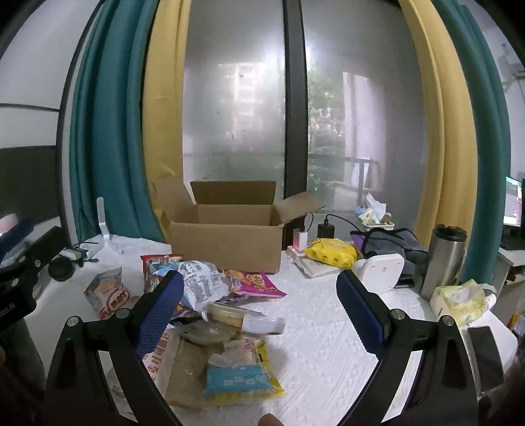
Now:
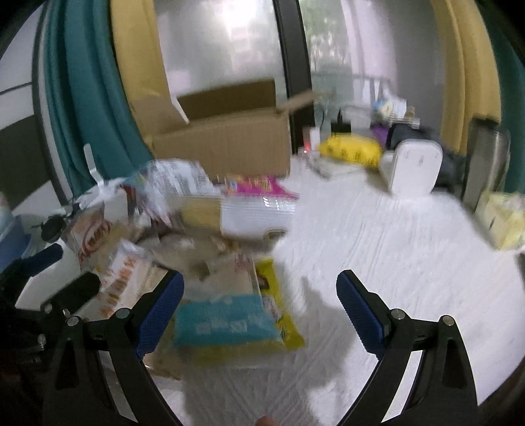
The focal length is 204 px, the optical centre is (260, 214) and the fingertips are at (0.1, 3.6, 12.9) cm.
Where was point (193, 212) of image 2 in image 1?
[222, 316]
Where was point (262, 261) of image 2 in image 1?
[258, 343]
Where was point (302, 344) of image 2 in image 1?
[283, 394]
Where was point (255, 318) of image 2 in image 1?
[259, 377]
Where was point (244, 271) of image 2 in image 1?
[249, 351]
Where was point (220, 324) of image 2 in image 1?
[239, 380]
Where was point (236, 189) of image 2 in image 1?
[240, 287]
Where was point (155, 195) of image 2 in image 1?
[187, 292]
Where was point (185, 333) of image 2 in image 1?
[215, 384]
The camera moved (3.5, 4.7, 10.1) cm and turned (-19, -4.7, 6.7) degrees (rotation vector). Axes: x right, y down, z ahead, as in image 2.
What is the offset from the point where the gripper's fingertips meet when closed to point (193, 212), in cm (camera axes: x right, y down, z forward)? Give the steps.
In image 1: (222, 316)
Lens distortion: large, but it mostly cancels out here
Without the rotation = (222, 316) rotated by (19, 4.7, -6.7) degrees = (249, 243)
Shift in x = 249 - 193 = 56 px
Pixels from centre = 249 - 260 = -11 px
Depth = (focal length · move right - pixels from centre · move ahead) / shift = (204 · 3.5 - (-11) · 10.1) / 56 = (714 - (-111.1)) / 56 = 825.1 / 56 = 14.7 cm
Right of the camera ≈ -5.0 cm
Down from the camera ≈ -0.1 cm
From the fingertips = (right, down, depth) - fingertips = (-5.0, -0.1, 14.7) - (0.1, 3.6, 12.9) = (-5.1, -3.7, 1.8) cm
If I closed now, would that point be between the fingertips? no
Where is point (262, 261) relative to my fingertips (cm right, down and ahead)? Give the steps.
In image 1: (258, 343)
Lens distortion: large, but it mostly cancels out here
Without the rotation = (258, 343) rotated by (19, 4.7, -6.7) degrees = (284, 261)
Shift in x = 284 - 262 = 22 px
Pixels from centre = 284 - 260 = 24 px
Depth = (focal length · move right - pixels from centre · move ahead) / shift = (204 · 3.5 - 24 · 10.1) / 22 = (714 - 242.4) / 22 = 471.6 / 22 = 21.4 cm
Right of the camera = (x - centre x) · depth / focal length = (262 - 260) · 21.4 / 204 = 0.2 cm
Down from the camera = (y - centre y) · depth / focal length = (261 - 214) · 21.4 / 204 = 4.9 cm
From the fingertips = (right, down, depth) - fingertips = (0.2, 4.9, 21.4) - (0.1, 3.6, 12.9) = (0.1, 1.3, 8.5) cm
If I closed now, would that point be between the fingertips? no
